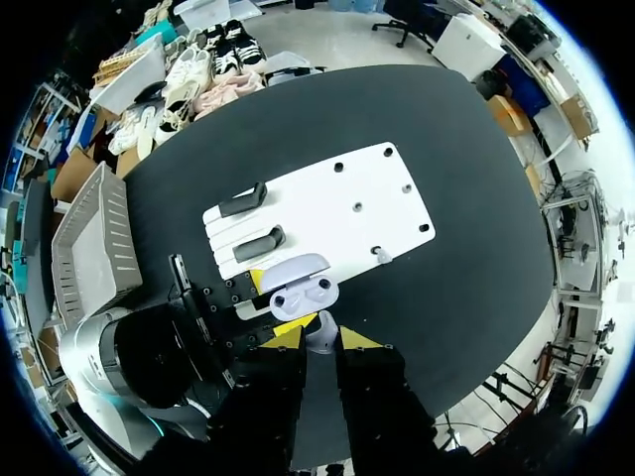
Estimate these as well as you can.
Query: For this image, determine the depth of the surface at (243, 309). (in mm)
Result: About 255 millimeters
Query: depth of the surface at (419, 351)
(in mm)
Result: About 274 millimeters
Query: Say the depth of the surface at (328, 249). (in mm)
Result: About 265 millimeters
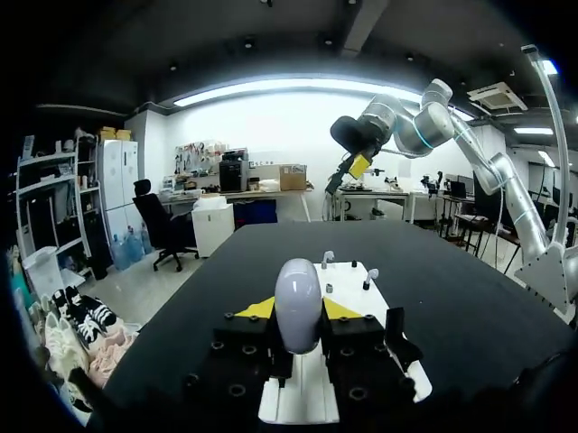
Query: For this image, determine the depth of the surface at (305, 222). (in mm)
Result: About 743 millimeters
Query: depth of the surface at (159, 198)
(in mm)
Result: About 2486 millimeters
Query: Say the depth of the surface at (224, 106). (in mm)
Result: About 2740 millimeters
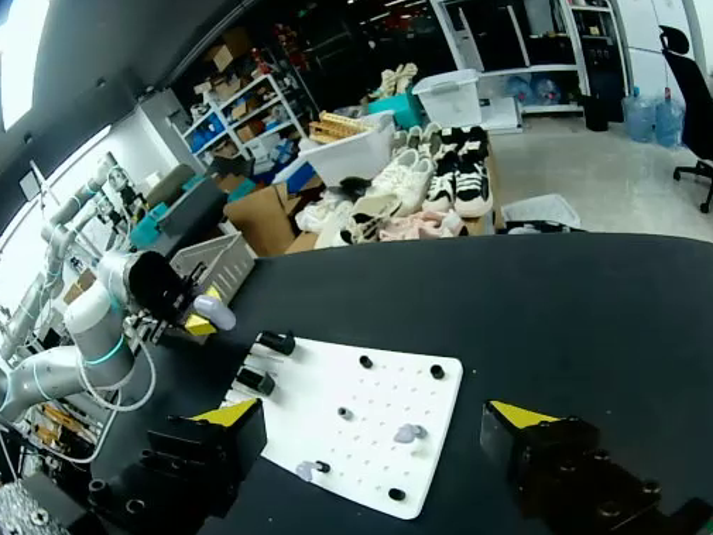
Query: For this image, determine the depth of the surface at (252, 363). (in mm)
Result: About 391 millimeters
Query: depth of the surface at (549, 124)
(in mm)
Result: About 2139 millimeters
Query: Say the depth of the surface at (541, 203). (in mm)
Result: About 1430 millimeters
